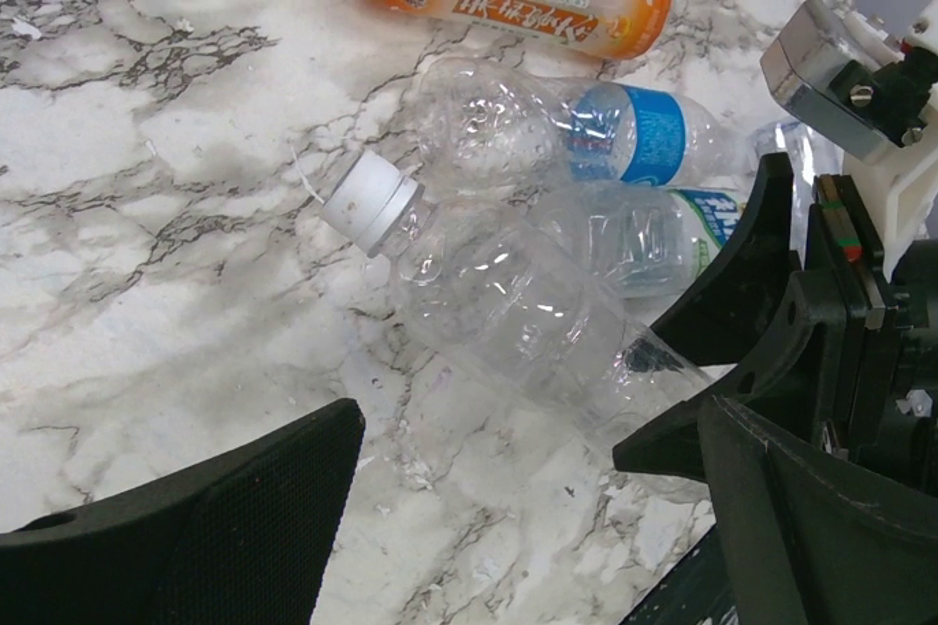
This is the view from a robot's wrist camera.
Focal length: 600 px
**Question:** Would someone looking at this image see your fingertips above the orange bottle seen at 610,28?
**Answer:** no

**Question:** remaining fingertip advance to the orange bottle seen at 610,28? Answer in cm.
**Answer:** 27.4

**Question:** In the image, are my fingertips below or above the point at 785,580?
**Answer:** above

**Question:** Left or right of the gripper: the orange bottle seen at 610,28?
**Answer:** right

